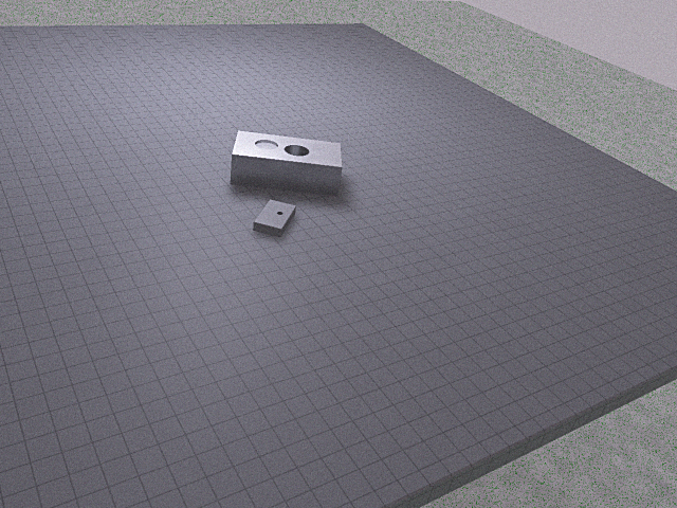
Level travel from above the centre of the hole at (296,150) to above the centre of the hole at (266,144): 4.7 centimetres
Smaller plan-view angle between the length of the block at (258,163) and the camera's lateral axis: 2 degrees
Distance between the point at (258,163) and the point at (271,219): 11.7 centimetres
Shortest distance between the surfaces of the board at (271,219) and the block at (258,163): 5.6 centimetres
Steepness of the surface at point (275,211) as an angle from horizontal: 2 degrees
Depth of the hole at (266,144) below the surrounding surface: 0.5 centimetres
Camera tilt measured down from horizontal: 33 degrees
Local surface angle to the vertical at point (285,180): 0 degrees
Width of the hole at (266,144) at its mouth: 3.5 centimetres
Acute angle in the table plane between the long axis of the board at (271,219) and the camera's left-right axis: 77 degrees
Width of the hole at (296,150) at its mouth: 3.9 centimetres
